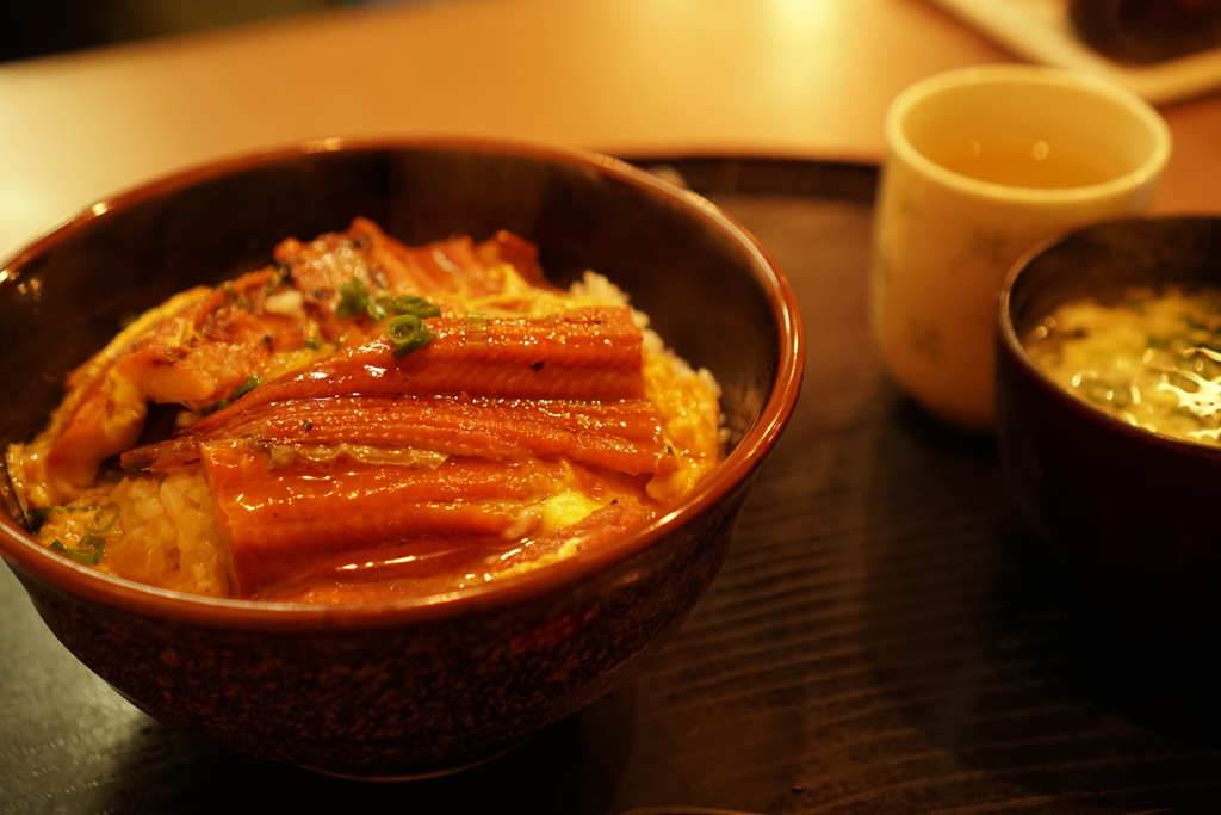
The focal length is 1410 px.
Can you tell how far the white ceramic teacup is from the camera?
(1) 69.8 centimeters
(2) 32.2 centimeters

(2) 32.2 centimeters

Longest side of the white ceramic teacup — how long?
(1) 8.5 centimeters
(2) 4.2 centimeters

(1) 8.5 centimeters

